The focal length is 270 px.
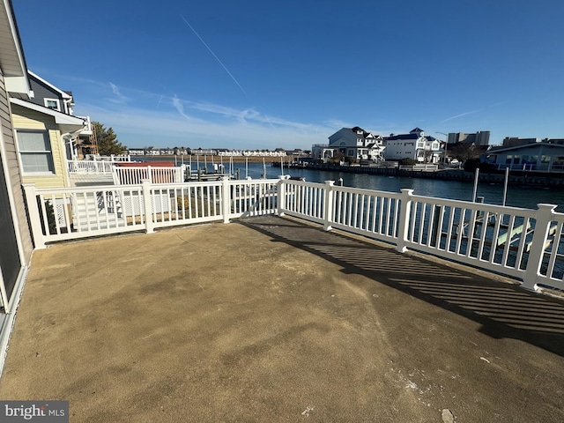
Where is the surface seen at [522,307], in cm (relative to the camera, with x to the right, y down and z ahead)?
(216, 86, 246)

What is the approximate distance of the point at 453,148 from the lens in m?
56.4

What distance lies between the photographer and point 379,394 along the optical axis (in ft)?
5.05

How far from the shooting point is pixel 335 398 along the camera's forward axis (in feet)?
4.95

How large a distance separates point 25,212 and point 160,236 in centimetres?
170

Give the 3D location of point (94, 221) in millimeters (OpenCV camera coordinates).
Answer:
(-4838, 262, 7055)

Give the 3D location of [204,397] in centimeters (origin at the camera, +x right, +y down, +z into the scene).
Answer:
(-43, 103, 151)

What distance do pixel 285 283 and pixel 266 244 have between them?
1.31m

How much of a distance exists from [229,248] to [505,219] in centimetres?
1380

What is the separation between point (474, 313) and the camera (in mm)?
2352

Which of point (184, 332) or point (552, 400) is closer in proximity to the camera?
point (552, 400)

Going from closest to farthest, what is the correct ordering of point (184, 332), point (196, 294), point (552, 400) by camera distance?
point (552, 400) < point (184, 332) < point (196, 294)

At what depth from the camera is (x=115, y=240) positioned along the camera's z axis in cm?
421

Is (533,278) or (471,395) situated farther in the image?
(533,278)

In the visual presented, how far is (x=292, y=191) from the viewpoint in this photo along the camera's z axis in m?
5.89

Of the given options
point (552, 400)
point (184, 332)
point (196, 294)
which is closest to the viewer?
point (552, 400)

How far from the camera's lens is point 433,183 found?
31406 mm

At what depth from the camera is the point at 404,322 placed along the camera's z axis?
2.21m

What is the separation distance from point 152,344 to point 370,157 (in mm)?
59093

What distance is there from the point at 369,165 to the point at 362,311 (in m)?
49.0

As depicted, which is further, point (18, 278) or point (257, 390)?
point (18, 278)

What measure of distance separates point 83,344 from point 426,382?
2.28m

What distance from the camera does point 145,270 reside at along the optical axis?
123 inches
